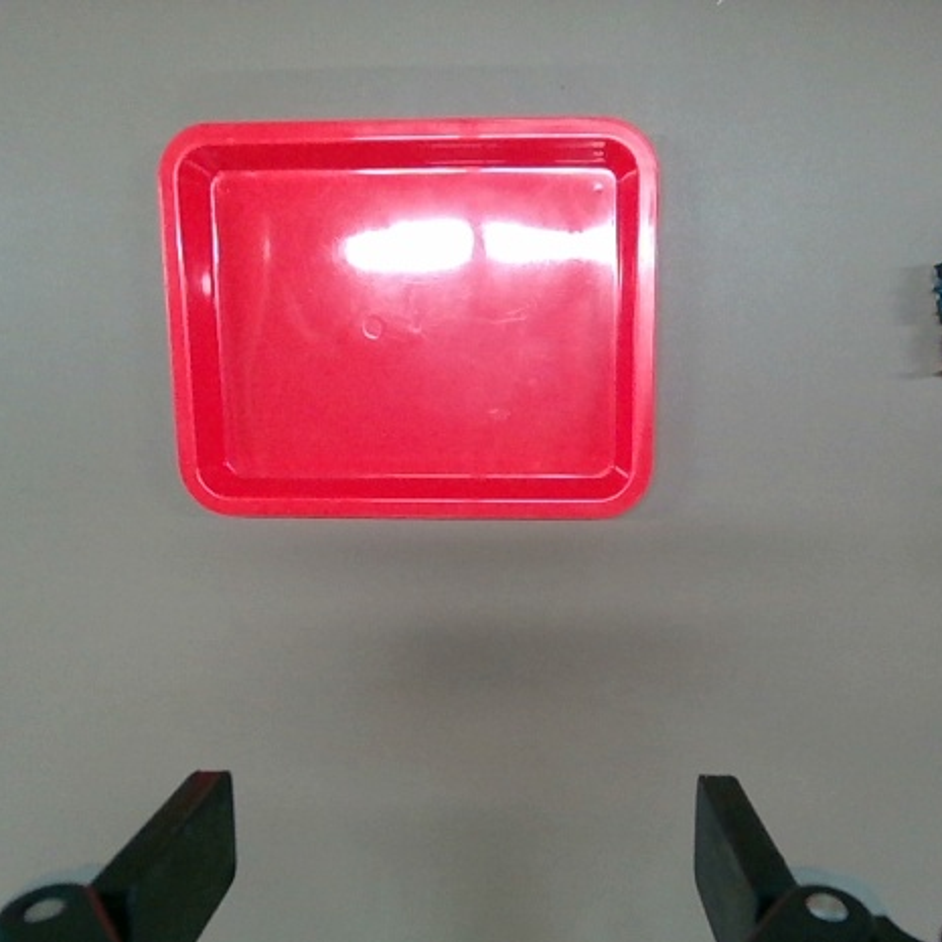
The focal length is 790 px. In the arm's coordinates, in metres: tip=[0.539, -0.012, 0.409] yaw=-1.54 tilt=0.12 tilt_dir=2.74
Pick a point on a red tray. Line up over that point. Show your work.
Red tray: pixel (414, 302)
Spot straight below the gripper: (530, 469)
Error right in the picture: about -0.079 m
Error up in the picture: about 0.120 m
Picture right, in the arm's axes = (cos(yaw), sin(yaw)) = (cos(-1.54), sin(-1.54)) = (0.031, -1.000)
Picture up, in the arm's axes = (-sin(yaw), cos(yaw)) = (1.000, 0.031)
Move = error right * picture right + error up * picture up = -0.079 * (0.031, -1.000) + 0.120 * (1.000, 0.031) = (0.118, 0.083) m
New position = tip + move = (0.539, -0.012) + (0.118, 0.083) = (0.657, 0.071) m
Distance to move = sqrt(0.118^2 + 0.083^2) = 0.144 m
Lined up before moving (within 0.02 m)? 0.144 >= 0.02, so no
